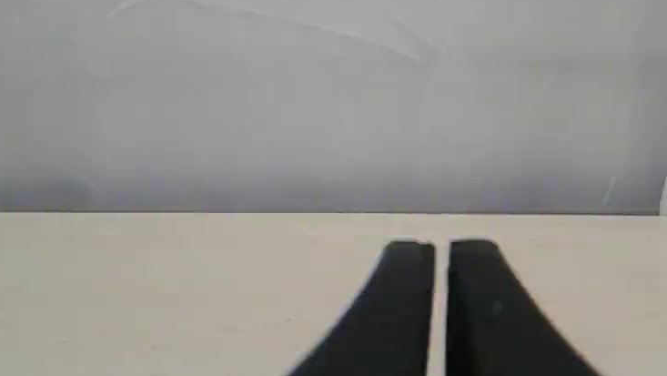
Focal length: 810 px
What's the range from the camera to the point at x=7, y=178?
approximately 765 millimetres
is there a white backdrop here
yes
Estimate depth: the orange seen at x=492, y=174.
no orange in view
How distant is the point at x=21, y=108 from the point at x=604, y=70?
approximately 513 millimetres
